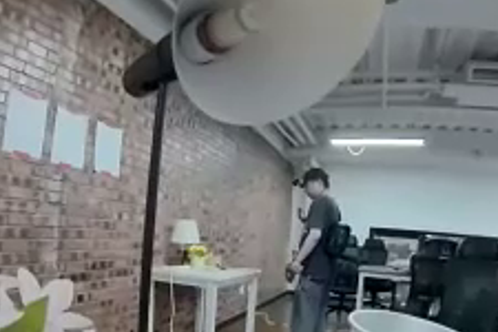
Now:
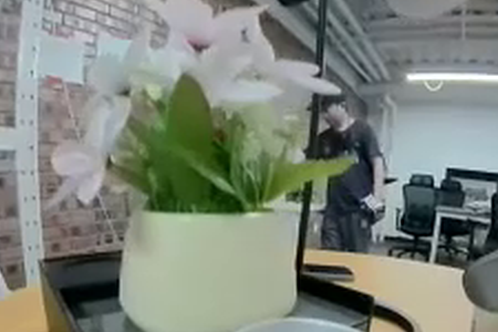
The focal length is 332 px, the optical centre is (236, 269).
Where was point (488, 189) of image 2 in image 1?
[409, 246]
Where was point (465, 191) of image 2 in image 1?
[388, 249]
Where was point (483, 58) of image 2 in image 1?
[404, 123]
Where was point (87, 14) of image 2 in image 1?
[0, 71]
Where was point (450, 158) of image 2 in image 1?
[373, 216]
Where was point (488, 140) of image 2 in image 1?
[407, 198]
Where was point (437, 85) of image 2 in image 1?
[359, 149]
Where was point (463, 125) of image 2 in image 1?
[385, 186]
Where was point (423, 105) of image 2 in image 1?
[346, 167]
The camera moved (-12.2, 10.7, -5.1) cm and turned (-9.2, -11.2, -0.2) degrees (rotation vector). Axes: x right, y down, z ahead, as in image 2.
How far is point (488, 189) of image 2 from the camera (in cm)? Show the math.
Same point in image 1: (409, 246)
Lens distortion: too large to triangulate
Estimated depth ≈ 409.0 cm
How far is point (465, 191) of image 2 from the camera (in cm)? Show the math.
Same point in image 1: (388, 249)
Lens distortion: too large to triangulate
Estimated depth ≈ 428.5 cm
